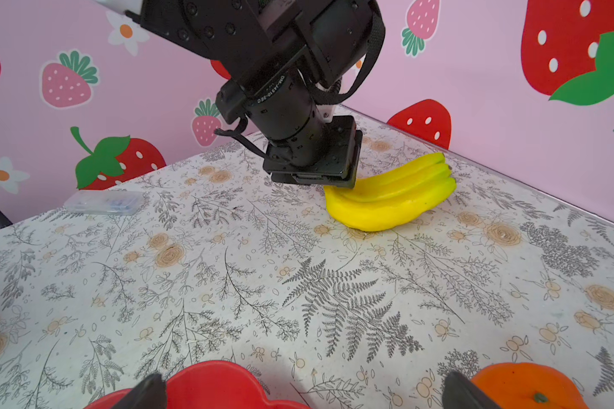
Horizontally in the camera view, the space between the orange at pixel [540, 407] and the black cylindrical motor housing at pixel [282, 102] lies on which side of the black cylindrical motor housing at pixel [282, 102], right or left?
Right

Of the black cylindrical motor housing at pixel [282, 102] or the orange at pixel [540, 407], which one would someone be wrong to call the one on the left in this photo?
The orange

Reading the image line by line, starting at the top like a page of text, which of the orange at pixel [540, 407] or the black cylindrical motor housing at pixel [282, 102] comes later?
The orange

Using top-left origin pixel coordinates, which of the black cylindrical motor housing at pixel [282, 102] or the orange at pixel [540, 407] has the maximum vertical coordinate?
The orange

